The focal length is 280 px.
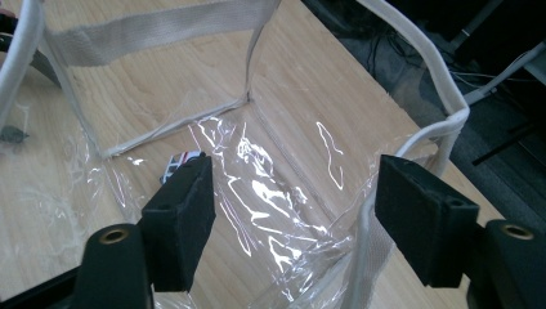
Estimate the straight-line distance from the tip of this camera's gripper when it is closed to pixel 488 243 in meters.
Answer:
0.066

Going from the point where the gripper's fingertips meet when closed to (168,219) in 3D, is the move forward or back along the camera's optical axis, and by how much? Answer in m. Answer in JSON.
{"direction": "back", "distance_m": 0.048}

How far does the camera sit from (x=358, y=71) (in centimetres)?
47.6

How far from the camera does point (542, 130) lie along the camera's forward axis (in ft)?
5.399

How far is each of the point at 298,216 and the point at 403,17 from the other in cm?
22.0

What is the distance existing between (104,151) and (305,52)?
1.097ft

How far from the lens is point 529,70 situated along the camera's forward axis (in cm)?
143.1

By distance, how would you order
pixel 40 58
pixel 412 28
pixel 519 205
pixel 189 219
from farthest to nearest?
pixel 519 205
pixel 40 58
pixel 412 28
pixel 189 219

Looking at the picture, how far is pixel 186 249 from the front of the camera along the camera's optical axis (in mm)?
69

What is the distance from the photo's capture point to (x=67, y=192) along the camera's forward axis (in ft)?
0.914

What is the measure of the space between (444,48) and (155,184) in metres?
2.107

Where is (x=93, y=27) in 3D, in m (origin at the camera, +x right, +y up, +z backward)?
(-0.107, 0.076, -0.166)

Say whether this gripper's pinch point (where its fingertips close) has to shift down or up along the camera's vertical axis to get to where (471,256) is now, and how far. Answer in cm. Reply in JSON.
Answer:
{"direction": "down", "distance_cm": 1.8}

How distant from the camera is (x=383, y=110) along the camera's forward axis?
1.460 feet

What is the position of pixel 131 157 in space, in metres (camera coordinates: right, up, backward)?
(-0.157, -0.004, -0.311)

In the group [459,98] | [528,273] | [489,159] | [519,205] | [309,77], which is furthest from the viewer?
[489,159]

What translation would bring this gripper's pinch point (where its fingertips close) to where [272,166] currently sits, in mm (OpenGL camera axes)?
(-9, -9, -234)

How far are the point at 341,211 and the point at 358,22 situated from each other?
154.1 centimetres

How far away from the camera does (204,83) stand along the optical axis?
38.5cm

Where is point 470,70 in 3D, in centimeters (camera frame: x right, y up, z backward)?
(124.6, 53.0, -174.7)

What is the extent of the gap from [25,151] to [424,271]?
1.209 feet

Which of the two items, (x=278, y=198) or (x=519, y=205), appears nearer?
(x=278, y=198)

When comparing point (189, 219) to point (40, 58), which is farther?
point (40, 58)

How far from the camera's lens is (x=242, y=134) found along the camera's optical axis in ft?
1.179

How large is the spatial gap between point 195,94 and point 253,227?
0.191 metres

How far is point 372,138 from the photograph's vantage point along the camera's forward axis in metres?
0.409
